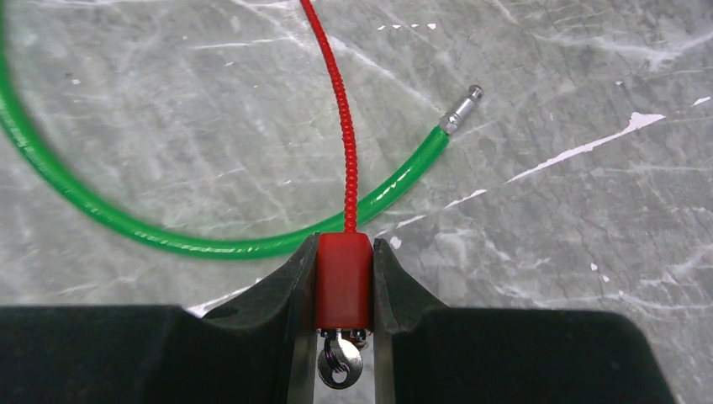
**Depth to the surface at (683, 318), please.**
22.3 cm

**what depth is the surface at (300, 342) at**
7.9 cm

**What depth would a depth sensor at the camera report for the surface at (654, 330)?**
22.3 cm

**Give the 3D distance separating the surface at (654, 330) and the surface at (81, 247).**
35.3 cm

**I need to know: is the surface at (81, 247) nearer the camera than the surface at (356, 273) is? Yes or no?**
no

**Calculate the distance from the surface at (109, 131) to the surface at (456, 79).**
20.5 cm

**Estimate, in the real 3D scene, the distance from the surface at (300, 342) to the surface at (683, 318).**
25.9 cm

